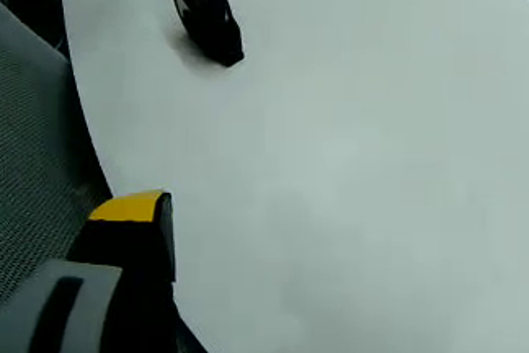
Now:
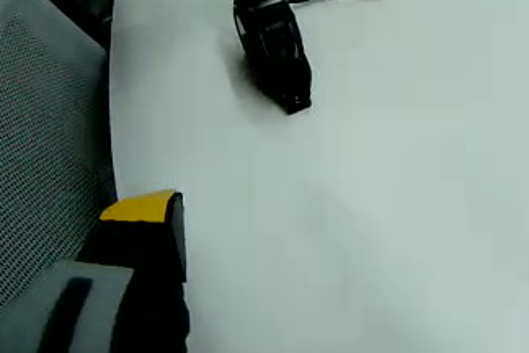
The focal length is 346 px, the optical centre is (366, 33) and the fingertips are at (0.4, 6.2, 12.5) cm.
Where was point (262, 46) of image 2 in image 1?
[197, 14]
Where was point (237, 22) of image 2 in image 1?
[177, 0]
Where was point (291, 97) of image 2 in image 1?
[226, 53]
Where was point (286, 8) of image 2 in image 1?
out of view
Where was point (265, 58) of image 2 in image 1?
[203, 20]
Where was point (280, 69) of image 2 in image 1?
[215, 28]
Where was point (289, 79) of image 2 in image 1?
[223, 36]
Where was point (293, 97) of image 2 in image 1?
[228, 52]
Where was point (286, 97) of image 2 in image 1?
[222, 54]
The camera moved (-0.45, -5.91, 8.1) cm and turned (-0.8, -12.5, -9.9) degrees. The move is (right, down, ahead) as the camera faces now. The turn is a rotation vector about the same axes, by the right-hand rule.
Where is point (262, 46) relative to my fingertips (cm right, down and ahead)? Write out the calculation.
Same point in image 1: (197, 14)
Lens distortion: too large to triangulate
Depth ≈ 27.0 cm
Right of the camera ≈ -8.4 cm
Down from the camera ≈ 1.0 cm
Offset = (right, down, depth) - fingertips = (-8.4, 1.0, 27.0) - (0.4, 6.2, 12.5) = (-8.8, -5.2, 14.5) cm
Between the fingers? no
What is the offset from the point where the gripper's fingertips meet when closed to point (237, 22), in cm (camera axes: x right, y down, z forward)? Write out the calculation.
Same point in image 1: (177, 0)
Lens distortion: too large to triangulate
Depth ≈ 30.2 cm
Right of the camera ≈ -11.8 cm
Down from the camera ≈ -1.1 cm
Offset = (right, down, depth) - fingertips = (-11.8, -1.1, 30.2) - (0.4, 6.2, 12.5) = (-12.2, -7.3, 17.7) cm
Between the fingers? no
